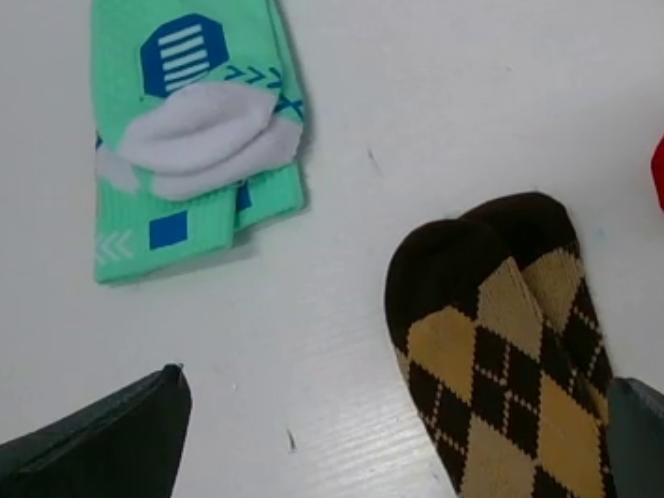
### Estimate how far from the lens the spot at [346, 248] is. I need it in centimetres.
36.9 centimetres

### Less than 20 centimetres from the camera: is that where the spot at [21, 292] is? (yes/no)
no

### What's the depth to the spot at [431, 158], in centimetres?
36.6 centimetres

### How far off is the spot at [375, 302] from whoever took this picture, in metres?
0.356 metres

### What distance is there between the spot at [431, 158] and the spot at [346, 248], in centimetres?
6.1 centimetres

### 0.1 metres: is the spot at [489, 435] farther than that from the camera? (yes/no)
yes

